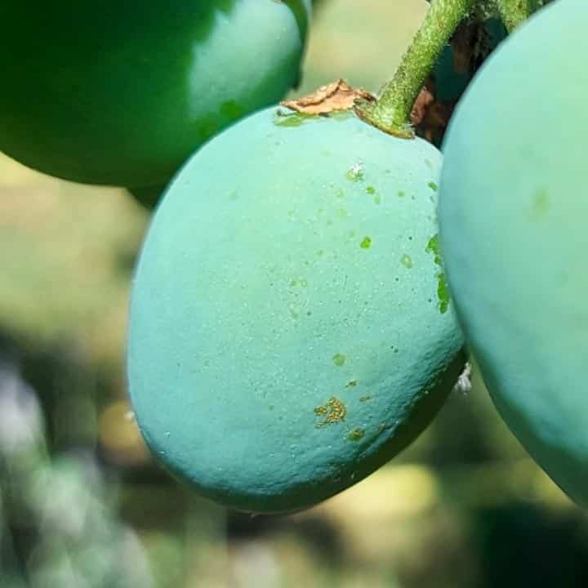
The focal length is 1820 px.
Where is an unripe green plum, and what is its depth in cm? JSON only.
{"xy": [291, 310], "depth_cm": 11.0}
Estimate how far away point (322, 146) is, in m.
0.113
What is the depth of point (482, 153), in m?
0.096
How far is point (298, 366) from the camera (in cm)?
11.1
